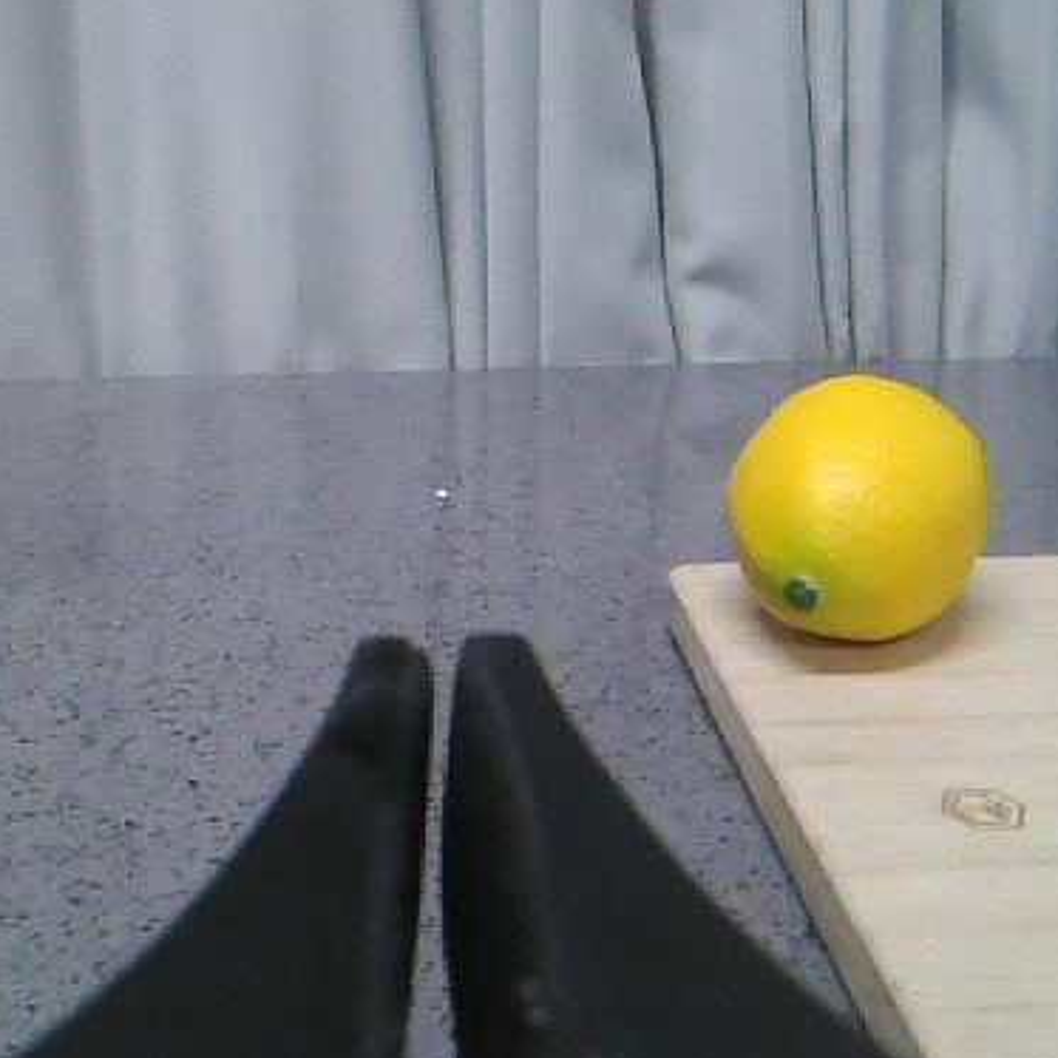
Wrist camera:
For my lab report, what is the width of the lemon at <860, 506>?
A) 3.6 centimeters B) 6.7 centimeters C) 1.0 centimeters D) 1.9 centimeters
B)
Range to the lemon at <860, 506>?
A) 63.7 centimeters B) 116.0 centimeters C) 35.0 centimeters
C)
